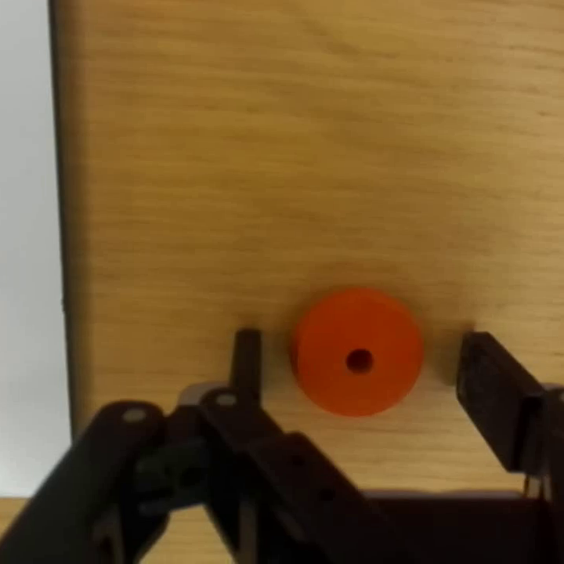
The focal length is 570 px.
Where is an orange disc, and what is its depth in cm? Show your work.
Pixel: (356, 338)
Edges: (298, 382), (415, 323)
Span in the image = √((415 - 298)² + (382 - 323)²) = 131 px
Actual span ≈ 3.5 cm
Depth = focal length × actual span / span in the image = 570 × 3.5 / 131 = 15.2 cm
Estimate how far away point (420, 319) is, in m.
0.162
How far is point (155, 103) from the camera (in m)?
0.142
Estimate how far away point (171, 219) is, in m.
0.151
